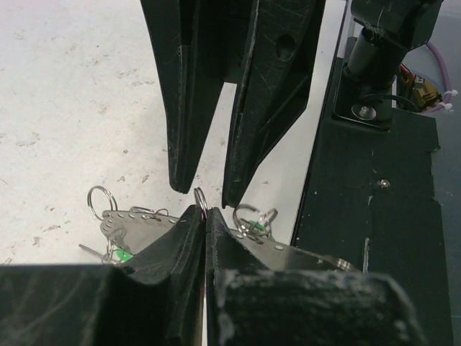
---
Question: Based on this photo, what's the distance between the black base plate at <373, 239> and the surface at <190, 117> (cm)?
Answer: 22.9 cm

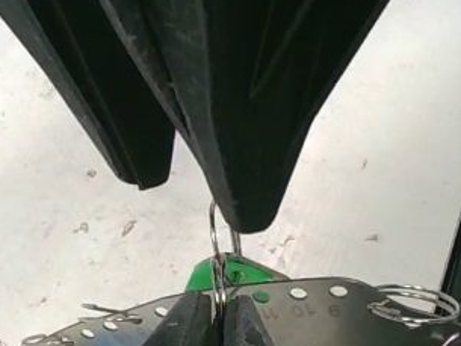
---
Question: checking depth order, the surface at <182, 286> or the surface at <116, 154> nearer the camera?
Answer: The surface at <116, 154>

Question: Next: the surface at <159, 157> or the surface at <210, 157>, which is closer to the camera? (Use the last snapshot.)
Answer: The surface at <210, 157>

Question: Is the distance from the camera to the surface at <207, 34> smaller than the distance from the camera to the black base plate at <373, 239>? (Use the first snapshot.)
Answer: Yes

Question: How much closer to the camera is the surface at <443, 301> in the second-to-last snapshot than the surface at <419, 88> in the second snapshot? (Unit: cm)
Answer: 13.6 cm

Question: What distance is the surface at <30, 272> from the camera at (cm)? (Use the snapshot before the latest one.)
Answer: 3.2 cm

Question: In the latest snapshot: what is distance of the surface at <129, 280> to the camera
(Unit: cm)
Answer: 31.8 cm

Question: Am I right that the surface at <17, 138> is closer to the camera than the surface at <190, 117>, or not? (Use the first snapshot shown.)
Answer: No

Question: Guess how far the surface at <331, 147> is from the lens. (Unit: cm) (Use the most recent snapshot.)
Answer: 37.1 cm

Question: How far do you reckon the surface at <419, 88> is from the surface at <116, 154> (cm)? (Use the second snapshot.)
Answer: 28.3 cm

